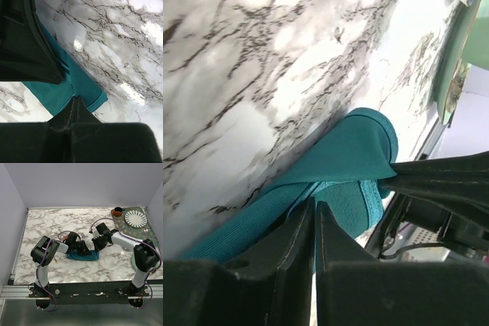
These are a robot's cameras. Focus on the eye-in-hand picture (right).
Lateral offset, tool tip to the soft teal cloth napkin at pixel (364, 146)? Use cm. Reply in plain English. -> Measured sideways from the fingers, the position of the soft teal cloth napkin at pixel (364, 146) is 2.5 cm right.
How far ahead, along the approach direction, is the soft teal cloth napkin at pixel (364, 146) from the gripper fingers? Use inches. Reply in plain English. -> Ignoring sideways offset, the soft teal cloth napkin at pixel (364, 146) is ahead of the fingertips along the gripper's pointing direction by 0.9 in.
